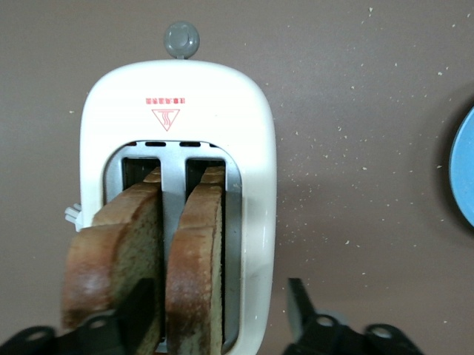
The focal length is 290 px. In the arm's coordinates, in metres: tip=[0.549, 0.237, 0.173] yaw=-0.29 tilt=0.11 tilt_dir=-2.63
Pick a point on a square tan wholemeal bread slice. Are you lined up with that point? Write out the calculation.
Square tan wholemeal bread slice: at (114, 253)
Going straight down, the gripper lands at: (221, 288)
Offset right in the image ≈ -0.041 m
Offset up in the image ≈ 0.038 m
Image right, in the arm's axes = (cos(yaw), sin(yaw)) = (cos(-0.29), sin(-0.29)) = (0.958, -0.286)
Image up, in the arm's axes = (-sin(yaw), cos(yaw)) = (0.286, 0.958)
Move = offset right × image right + offset up × image up = -0.041 × (0.958, -0.286) + 0.038 × (0.286, 0.958) = (-0.028, 0.048) m
Goal = tip + move = (0.549, 0.237) + (-0.028, 0.048) = (0.521, 0.285) m
Distance to move = √((-0.028)² + 0.048²) = 0.056 m
Lined up (within 0.02 m)? 0.056 ≥ 0.02, so no
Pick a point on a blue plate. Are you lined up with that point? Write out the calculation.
Blue plate: at (461, 163)
Going straight down, the gripper lands at: (221, 288)
Offset right in the image ≈ 0.242 m
Offset up in the image ≈ 0.050 m
Image right, in the arm's axes = (cos(yaw), sin(yaw)) = (cos(-0.29), sin(-0.29)) = (0.958, -0.286)
Image up, in the arm's axes = (-sin(yaw), cos(yaw)) = (0.286, 0.958)
Move = offset right × image right + offset up × image up = 0.242 × (0.958, -0.286) + 0.050 × (0.286, 0.958) = (0.246, -0.021) m
Goal = tip + move = (0.549, 0.237) + (0.246, -0.021) = (0.795, 0.216) m
Distance to move = √(0.246² + (-0.021)²) = 0.247 m
Lined up (within 0.02 m)? 0.247 ≥ 0.02, so no
